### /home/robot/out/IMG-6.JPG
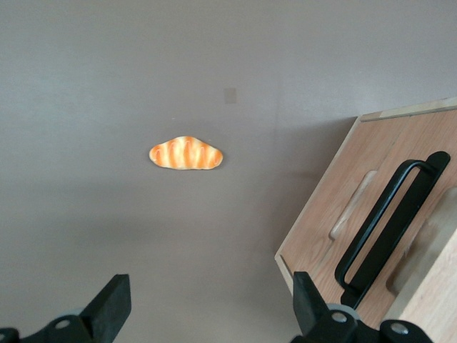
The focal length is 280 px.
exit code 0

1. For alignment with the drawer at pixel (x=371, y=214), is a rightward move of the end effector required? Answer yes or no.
yes
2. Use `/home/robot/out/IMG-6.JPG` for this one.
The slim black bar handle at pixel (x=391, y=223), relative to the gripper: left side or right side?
The slim black bar handle at pixel (x=391, y=223) lies to the gripper's right.
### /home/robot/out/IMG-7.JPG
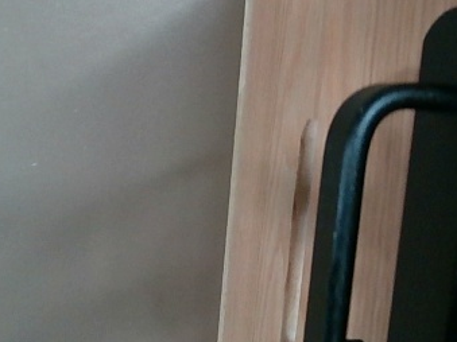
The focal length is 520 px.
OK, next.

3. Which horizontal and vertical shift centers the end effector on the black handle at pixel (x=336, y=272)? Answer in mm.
To center the black handle at pixel (x=336, y=272) on the tool axis, the gripper moves 42mm right and 29mm up.
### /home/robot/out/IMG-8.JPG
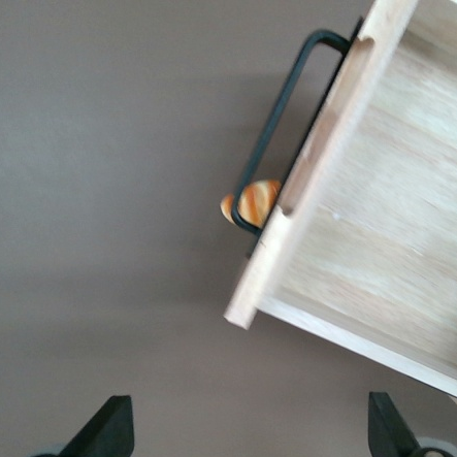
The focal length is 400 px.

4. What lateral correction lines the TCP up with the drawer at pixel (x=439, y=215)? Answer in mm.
Relative to the jaws, the side-to-side position of the drawer at pixel (x=439, y=215) is 172mm right.
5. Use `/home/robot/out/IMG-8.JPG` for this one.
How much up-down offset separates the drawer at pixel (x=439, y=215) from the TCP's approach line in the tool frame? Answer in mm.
In the gripper frame, the vertical correction needed to align with the drawer at pixel (x=439, y=215) is 50mm up.
